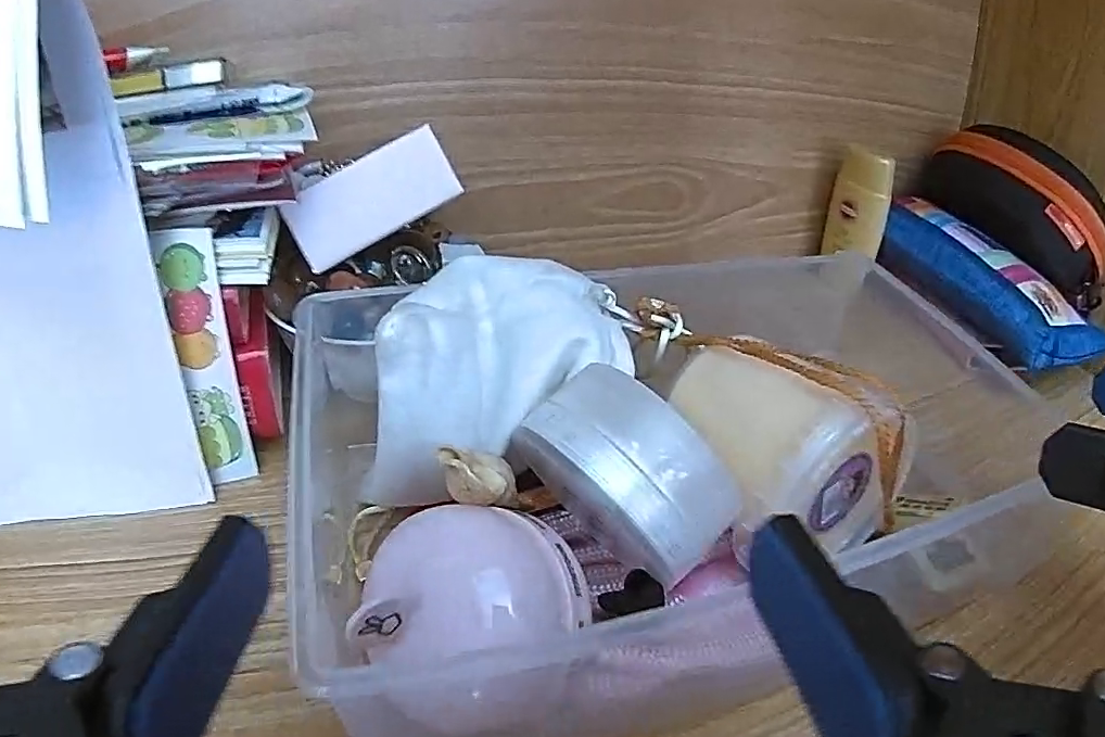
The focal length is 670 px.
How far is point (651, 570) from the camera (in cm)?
16.3
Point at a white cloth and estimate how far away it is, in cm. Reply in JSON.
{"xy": [480, 338], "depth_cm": 18.9}
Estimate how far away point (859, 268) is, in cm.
28.8
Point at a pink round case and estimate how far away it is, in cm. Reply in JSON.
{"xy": [469, 598], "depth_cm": 15.0}
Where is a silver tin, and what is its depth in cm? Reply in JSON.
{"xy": [626, 473], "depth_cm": 15.9}
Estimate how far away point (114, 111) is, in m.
0.16
